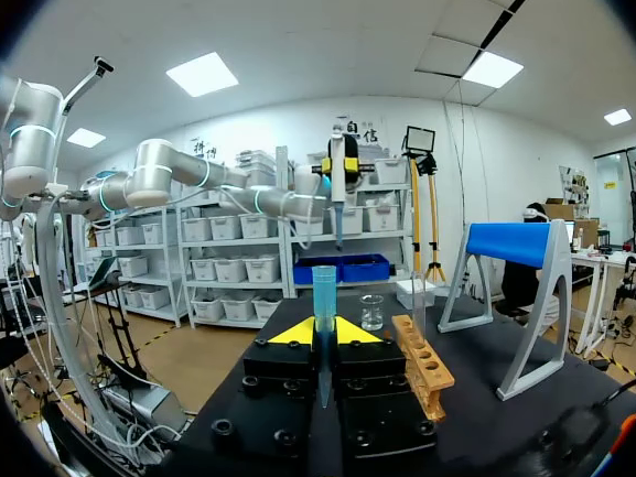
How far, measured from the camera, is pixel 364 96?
2450mm

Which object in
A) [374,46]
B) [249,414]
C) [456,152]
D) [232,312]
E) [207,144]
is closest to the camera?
[249,414]

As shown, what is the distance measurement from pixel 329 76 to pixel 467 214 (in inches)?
89.43

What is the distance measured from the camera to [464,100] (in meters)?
2.245

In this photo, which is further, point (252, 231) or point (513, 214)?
point (513, 214)

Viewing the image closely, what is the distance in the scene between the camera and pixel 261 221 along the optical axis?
2119 millimetres

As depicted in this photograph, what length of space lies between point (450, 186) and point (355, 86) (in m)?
1.629

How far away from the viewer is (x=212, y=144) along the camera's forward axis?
2653 millimetres

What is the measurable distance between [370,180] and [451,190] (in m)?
1.155

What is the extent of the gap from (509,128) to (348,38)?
2.712 m

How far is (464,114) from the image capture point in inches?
91.94

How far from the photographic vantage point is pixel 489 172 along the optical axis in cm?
235.2

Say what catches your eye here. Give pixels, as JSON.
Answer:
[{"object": "beaker", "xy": [374, 312]}]

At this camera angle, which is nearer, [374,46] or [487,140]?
[374,46]

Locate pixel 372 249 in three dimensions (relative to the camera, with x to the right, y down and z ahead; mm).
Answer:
(600, 123, 2544)

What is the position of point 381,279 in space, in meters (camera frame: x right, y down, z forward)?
(0.559, 0.359, 1.968)

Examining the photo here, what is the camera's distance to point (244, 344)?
193.4 centimetres

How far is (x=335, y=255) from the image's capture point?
101.80 inches
